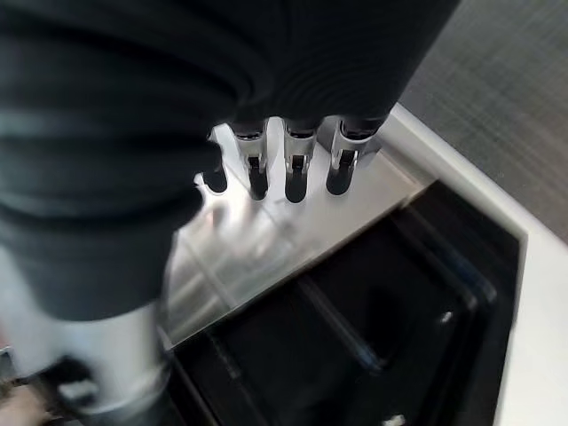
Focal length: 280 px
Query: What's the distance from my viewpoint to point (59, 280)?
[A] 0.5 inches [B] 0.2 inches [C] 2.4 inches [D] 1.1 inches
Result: C
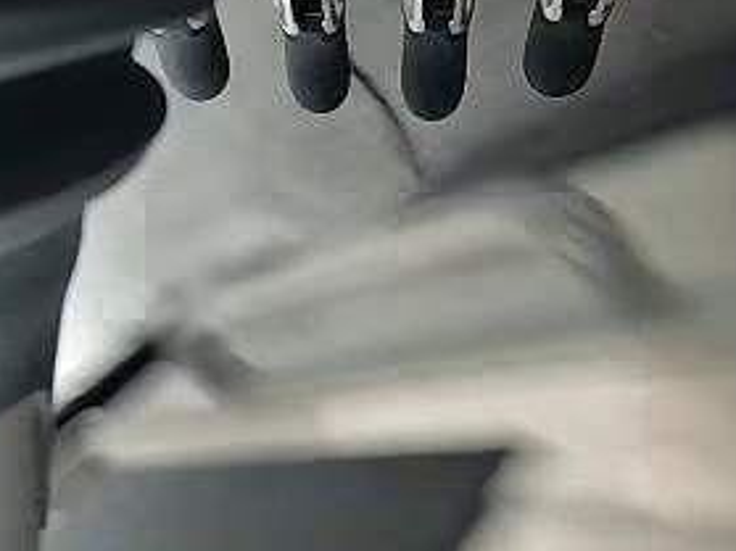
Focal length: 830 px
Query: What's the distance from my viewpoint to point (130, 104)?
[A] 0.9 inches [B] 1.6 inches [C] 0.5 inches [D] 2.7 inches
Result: D
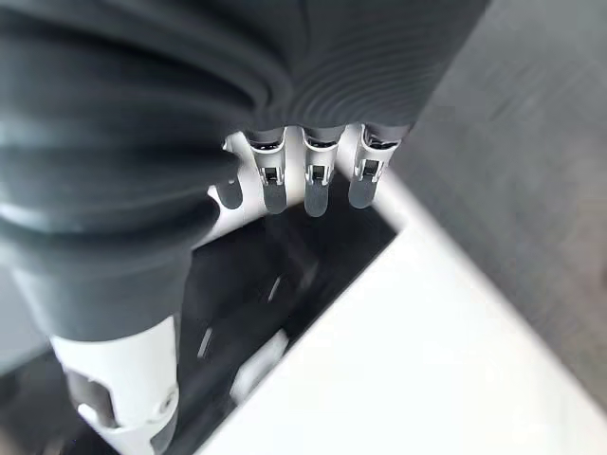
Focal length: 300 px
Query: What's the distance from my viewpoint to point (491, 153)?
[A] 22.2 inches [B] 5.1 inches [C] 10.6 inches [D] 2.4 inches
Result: A
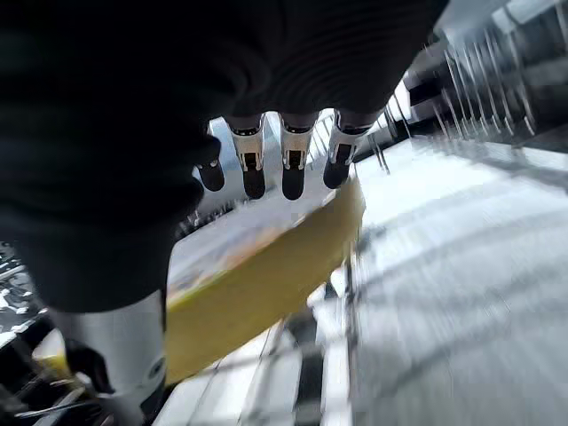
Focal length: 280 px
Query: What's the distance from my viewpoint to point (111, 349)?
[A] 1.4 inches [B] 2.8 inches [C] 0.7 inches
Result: B
